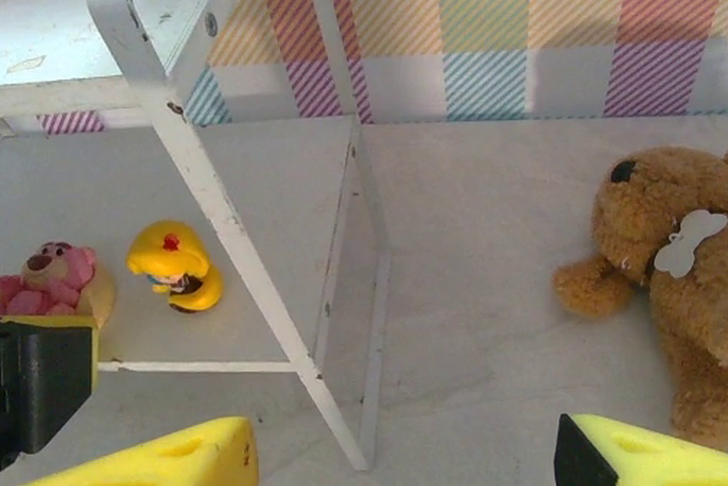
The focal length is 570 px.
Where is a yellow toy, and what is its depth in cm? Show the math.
Pixel: (175, 265)
Opposite edges: (140, 231), (219, 299)
Size in the image = √((219 − 140)² + (299 − 231)²) = 104 px
Actual size ≈ 5.5 cm
Depth = focal length × actual size / size in the image = 570 × 5.5 / 104 = 30.1 cm
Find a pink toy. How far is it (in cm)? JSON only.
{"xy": [49, 279], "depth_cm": 30.3}
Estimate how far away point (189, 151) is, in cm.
17.1
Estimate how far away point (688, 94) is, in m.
0.61
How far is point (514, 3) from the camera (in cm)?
55.0
